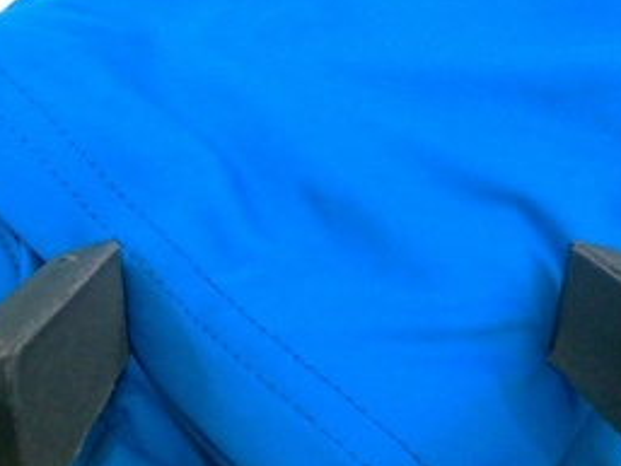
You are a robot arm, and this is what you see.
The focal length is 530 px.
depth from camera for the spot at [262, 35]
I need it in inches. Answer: 5.4 inches
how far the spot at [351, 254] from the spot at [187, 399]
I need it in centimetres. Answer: 4.5 centimetres
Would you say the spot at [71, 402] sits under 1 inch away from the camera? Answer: no
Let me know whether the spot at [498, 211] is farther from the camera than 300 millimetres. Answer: no
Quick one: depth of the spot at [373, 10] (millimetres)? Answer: 142 millimetres
